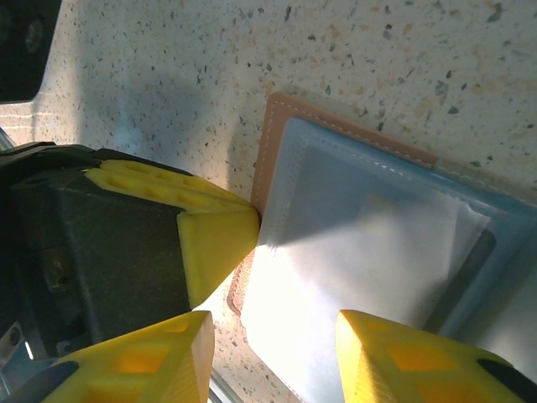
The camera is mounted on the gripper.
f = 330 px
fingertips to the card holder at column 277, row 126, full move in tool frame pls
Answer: To get to the card holder at column 277, row 126: 0.001 meters right, 0.045 meters up and 0.052 meters forward.
